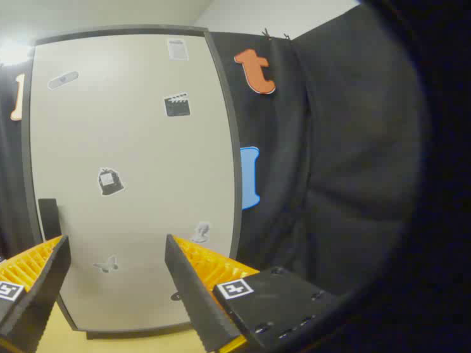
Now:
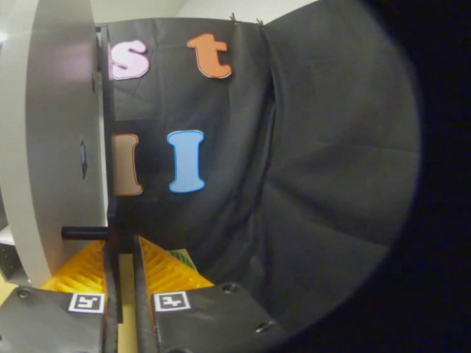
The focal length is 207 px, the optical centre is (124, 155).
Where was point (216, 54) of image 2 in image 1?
[261, 70]
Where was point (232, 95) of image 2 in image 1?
[277, 110]
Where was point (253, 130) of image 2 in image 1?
[299, 143]
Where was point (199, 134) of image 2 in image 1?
[255, 150]
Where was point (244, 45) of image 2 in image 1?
[280, 60]
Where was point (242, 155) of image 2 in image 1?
[291, 167]
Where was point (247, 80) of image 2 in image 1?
[287, 94]
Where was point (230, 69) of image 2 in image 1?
[274, 85]
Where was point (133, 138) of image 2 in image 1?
hidden
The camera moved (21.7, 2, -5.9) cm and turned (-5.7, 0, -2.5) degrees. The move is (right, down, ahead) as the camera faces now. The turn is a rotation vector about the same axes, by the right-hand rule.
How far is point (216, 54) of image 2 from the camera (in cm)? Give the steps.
Same point in image 1: (261, 70)
Lens distortion: too large to triangulate
Depth ≈ 67.2 cm
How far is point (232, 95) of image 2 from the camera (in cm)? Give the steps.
Same point in image 1: (277, 110)
Lens distortion: too large to triangulate
Depth ≈ 68.7 cm
